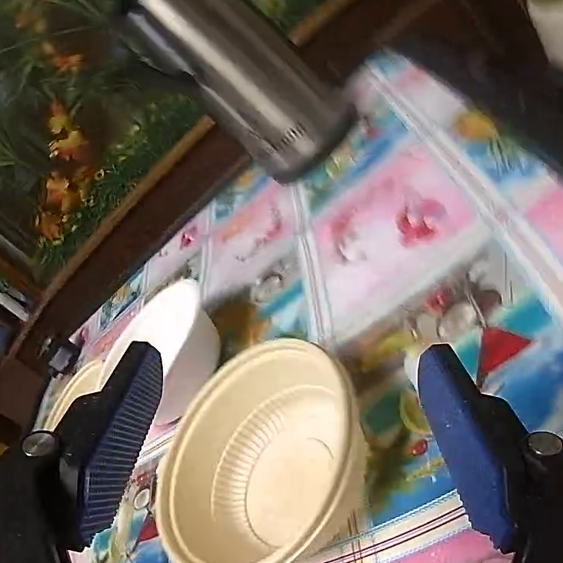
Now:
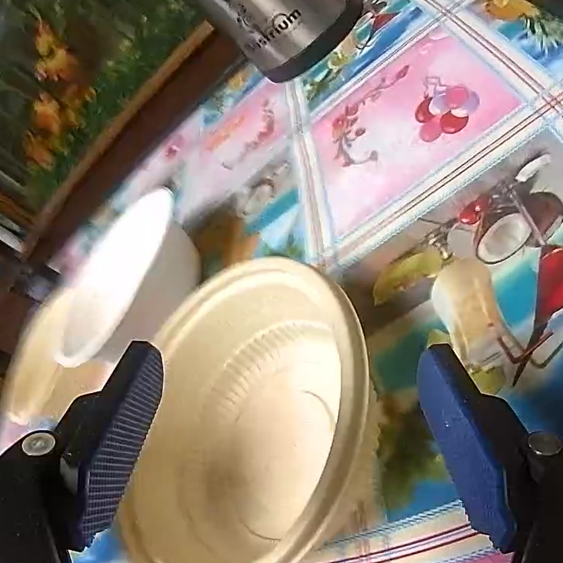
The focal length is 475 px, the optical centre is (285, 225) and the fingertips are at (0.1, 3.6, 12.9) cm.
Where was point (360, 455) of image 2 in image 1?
[351, 477]
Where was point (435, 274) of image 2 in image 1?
[407, 348]
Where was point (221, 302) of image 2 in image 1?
[243, 374]
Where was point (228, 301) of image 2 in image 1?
[248, 372]
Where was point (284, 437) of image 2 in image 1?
[293, 472]
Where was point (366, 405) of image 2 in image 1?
[356, 443]
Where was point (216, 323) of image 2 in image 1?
[239, 390]
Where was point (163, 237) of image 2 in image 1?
[193, 321]
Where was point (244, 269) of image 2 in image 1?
[261, 348]
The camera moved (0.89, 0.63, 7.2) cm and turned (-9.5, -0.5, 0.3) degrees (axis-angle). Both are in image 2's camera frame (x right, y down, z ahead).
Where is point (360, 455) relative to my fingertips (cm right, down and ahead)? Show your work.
Same point in image 1: (351, 477)
Lens distortion: too large to triangulate
Depth by eye ≈ 12.6 cm
Right of the camera ≈ 2.2 cm
Down from the camera ≈ 6.7 cm
From the fingertips = (right, down, depth) − fingertips = (2.2, 6.7, 12.6) − (0.1, 3.6, 12.9) = (2.1, 3.1, -0.3) cm
Between the fingers? no
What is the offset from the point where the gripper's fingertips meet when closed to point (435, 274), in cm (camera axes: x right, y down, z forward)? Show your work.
Same point in image 1: (407, 348)
Lens distortion: too large to triangulate
Depth by eye ≈ 18.9 cm
Right of the camera ≈ 6.2 cm
Down from the camera ≈ 2.0 cm
From the fingertips = (right, down, depth) − fingertips = (6.2, 2.0, 18.9) − (0.1, 3.6, 12.9) = (6.1, -1.6, 6.0) cm
Between the fingers? no
